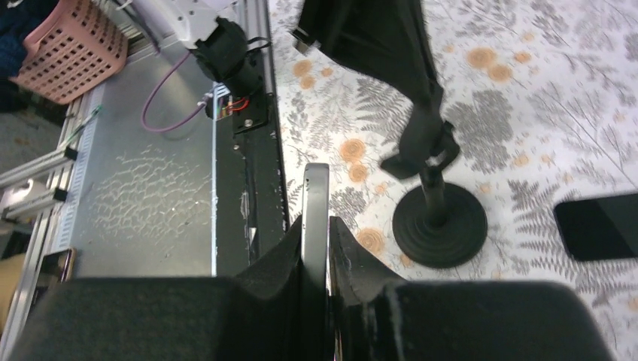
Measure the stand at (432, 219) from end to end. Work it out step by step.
True size ≈ 10.9 cm
Edges: (402, 198), (478, 252)
Apparent size = √((478 - 402)² + (252 - 198)²) = 93 px
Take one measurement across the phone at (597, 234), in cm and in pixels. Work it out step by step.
True size ≈ 6.7 cm
Edges: (595, 199), (600, 259)
Apparent size = √((600 - 595)² + (259 - 199)²) = 60 px
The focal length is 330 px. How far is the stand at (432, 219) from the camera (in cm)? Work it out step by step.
Distance from the camera = focal length × true size / apparent size = 330 × 10.9 / 93 = 38.7 cm
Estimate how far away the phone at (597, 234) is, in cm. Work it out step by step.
Distance from the camera = focal length × true size / apparent size = 330 × 6.7 / 60 = 36.9 cm
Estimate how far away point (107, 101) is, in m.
0.80
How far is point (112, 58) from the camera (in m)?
0.80
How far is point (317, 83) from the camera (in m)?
0.58
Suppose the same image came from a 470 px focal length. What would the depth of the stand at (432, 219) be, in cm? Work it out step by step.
Distance from the camera = focal length × true size / apparent size = 470 × 10.9 / 93 = 55.1 cm
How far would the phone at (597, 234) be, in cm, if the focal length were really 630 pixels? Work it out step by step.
Distance from the camera = focal length × true size / apparent size = 630 × 6.7 / 60 = 70.3 cm
